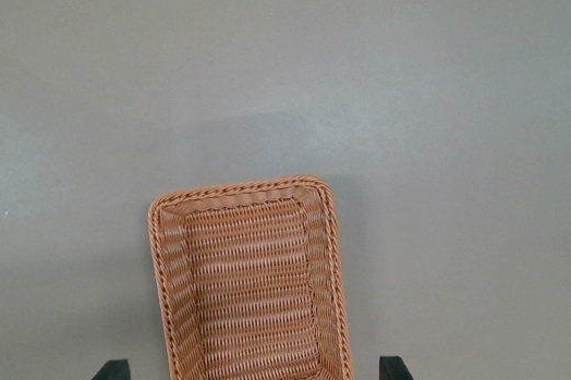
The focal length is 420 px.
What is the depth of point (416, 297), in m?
0.631
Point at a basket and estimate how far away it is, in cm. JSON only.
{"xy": [245, 253], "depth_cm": 61.1}
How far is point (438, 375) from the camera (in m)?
0.643
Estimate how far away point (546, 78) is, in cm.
61.0
